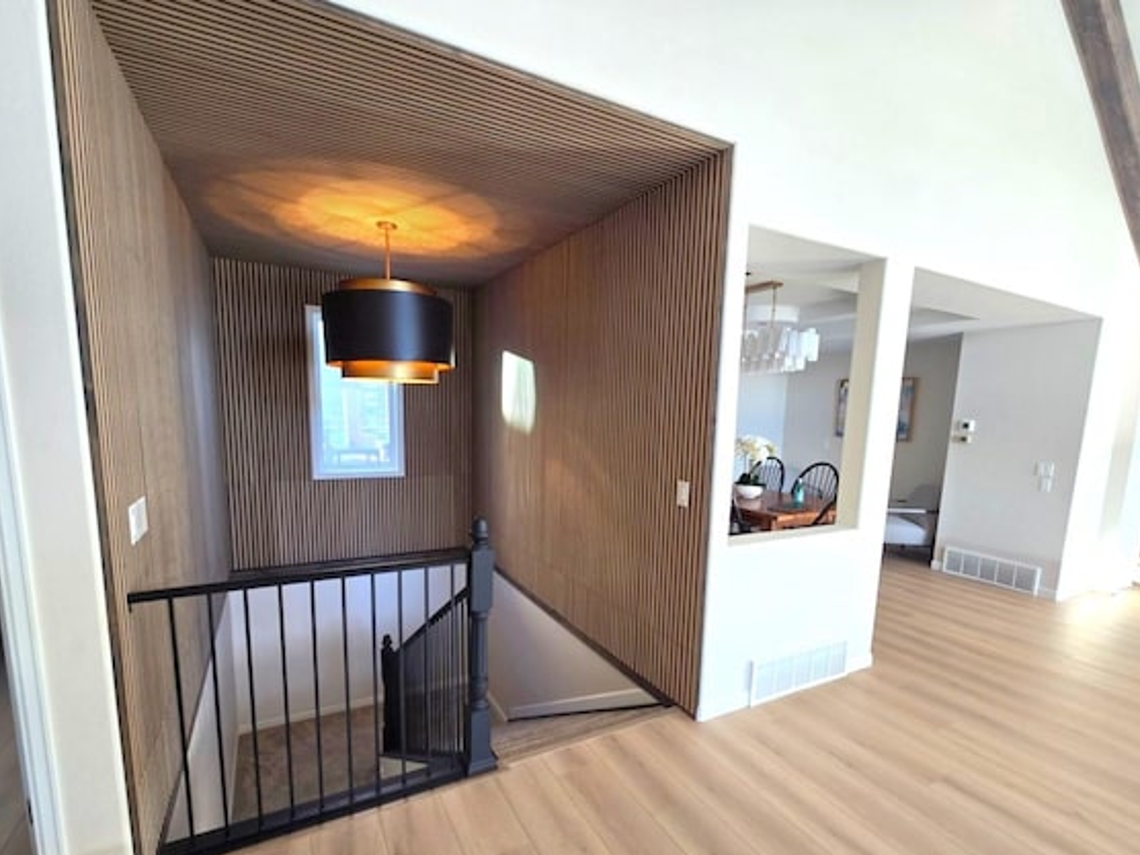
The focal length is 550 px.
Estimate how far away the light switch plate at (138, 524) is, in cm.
185.4
